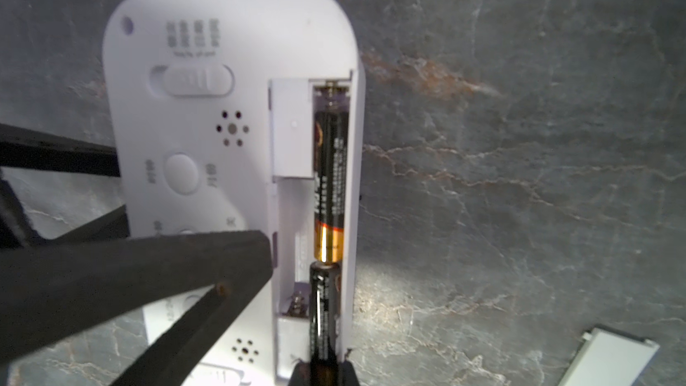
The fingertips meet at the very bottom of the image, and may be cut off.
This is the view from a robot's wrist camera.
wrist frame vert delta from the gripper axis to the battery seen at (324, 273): Up 39 mm
